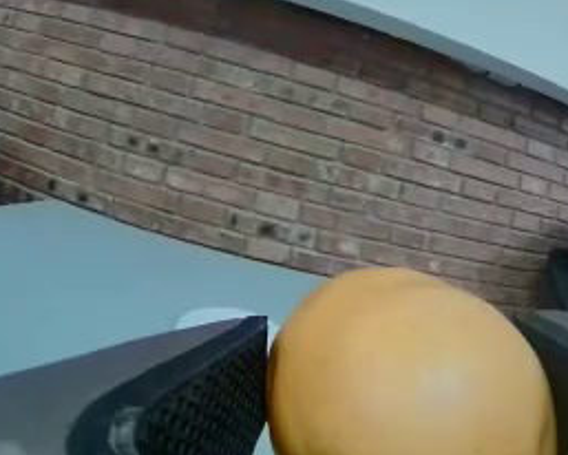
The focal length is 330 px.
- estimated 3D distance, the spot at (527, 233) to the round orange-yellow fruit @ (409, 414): 107.0 centimetres
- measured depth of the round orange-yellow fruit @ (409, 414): 5.5 centimetres
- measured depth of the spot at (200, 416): 6.4 centimetres
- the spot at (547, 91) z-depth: 69.7 centimetres
